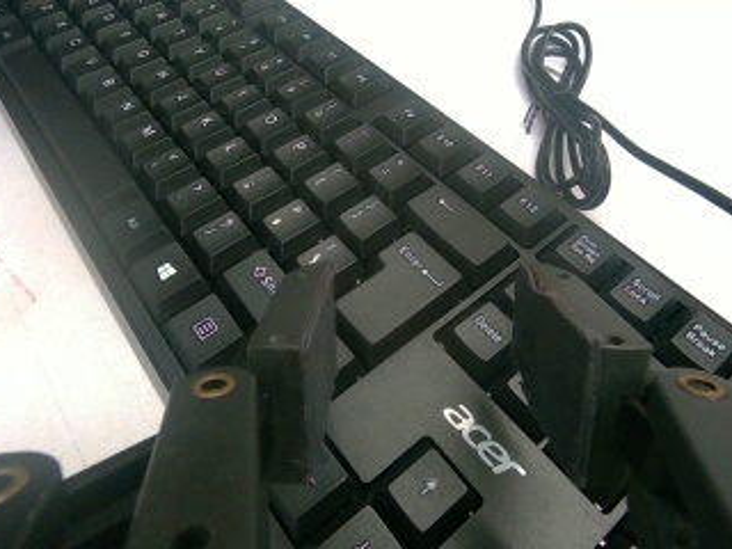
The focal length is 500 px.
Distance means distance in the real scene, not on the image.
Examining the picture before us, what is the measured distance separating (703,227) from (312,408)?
16.7 cm

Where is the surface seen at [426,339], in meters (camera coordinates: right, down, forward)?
(0.016, 0.017, 0.133)

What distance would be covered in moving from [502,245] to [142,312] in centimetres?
10.5

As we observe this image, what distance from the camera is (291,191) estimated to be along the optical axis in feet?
0.543

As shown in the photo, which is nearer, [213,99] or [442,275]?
[442,275]

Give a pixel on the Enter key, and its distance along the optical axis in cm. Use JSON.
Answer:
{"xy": [401, 293], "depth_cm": 13.7}

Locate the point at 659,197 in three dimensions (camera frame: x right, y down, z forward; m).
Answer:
(0.111, -0.029, 0.183)

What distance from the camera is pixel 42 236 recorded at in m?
0.180

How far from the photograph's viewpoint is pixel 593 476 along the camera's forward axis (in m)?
0.073

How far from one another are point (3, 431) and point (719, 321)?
0.646 feet

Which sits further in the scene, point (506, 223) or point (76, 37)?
point (76, 37)

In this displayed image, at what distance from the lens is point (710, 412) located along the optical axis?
2.35 inches

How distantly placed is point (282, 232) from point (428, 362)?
0.192 feet

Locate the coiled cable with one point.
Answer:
(570, 126)

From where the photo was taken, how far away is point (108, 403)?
0.469 ft

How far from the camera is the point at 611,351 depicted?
67 mm

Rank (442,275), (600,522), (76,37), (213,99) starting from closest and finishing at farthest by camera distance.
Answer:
(600,522)
(442,275)
(213,99)
(76,37)

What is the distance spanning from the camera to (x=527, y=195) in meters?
0.155

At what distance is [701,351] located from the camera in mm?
123
